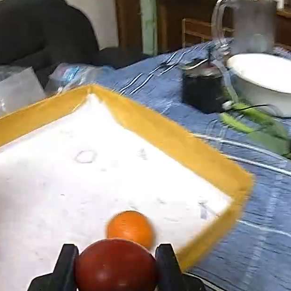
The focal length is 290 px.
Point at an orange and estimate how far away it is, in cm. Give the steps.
Position in the image: (130, 229)
Edge pixels: (108, 221), (154, 234)
Span in the image = sqrt((154 - 108)^2 + (234 - 221)^2) = 48 px
True span: about 3.5 cm
Depth = focal length * true span / span in the image = 290 * 3.5 / 48 = 21.1 cm
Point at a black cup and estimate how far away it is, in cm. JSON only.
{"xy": [201, 89], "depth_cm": 34.1}
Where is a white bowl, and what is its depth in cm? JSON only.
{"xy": [278, 81], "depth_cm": 38.0}
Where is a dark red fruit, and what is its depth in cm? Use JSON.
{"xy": [117, 274], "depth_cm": 9.6}
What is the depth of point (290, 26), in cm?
66.8
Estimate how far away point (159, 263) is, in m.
0.103
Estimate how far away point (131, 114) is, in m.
0.310
